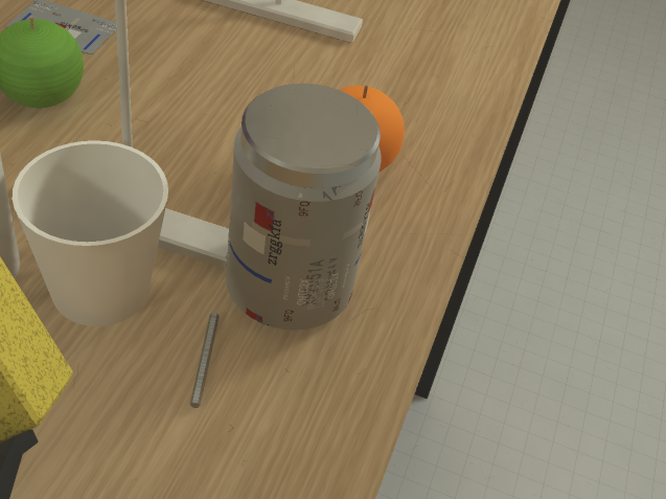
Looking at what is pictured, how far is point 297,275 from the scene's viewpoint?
553mm

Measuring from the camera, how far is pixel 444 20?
88.6 cm

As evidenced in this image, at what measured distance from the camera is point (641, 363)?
1697mm

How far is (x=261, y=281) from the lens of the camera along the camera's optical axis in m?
0.565

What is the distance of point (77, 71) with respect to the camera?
0.701 meters

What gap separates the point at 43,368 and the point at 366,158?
211mm

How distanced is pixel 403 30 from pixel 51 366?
55.8 cm

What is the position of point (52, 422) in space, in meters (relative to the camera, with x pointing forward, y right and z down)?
(0.531, -0.166, 0.102)

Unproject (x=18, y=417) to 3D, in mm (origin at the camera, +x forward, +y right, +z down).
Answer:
(377, -132, 71)

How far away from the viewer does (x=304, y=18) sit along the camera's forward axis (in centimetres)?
83.6

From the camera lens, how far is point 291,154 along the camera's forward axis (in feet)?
1.647

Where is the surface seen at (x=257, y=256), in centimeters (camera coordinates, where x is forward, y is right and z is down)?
(55.1, -4.6, 0.4)

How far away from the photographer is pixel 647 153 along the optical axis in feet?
7.019

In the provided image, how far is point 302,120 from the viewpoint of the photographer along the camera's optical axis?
523mm
